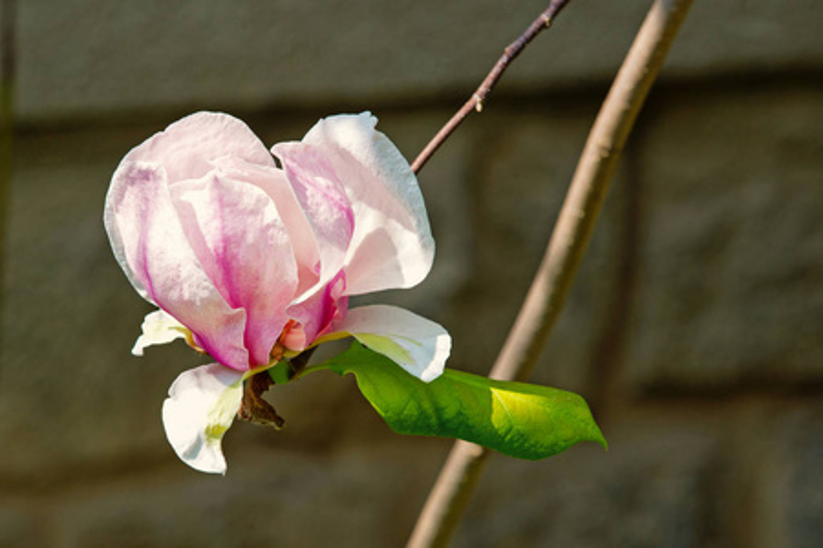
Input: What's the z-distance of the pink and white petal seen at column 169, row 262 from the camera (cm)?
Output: 47.0cm
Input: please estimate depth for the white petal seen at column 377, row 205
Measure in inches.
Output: 19.1in
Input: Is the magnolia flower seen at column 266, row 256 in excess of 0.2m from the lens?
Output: Yes
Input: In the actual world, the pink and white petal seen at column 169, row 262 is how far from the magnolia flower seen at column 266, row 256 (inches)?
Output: 1.1in
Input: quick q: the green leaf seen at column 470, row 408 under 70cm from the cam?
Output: Yes
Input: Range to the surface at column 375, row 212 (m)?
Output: 0.487m
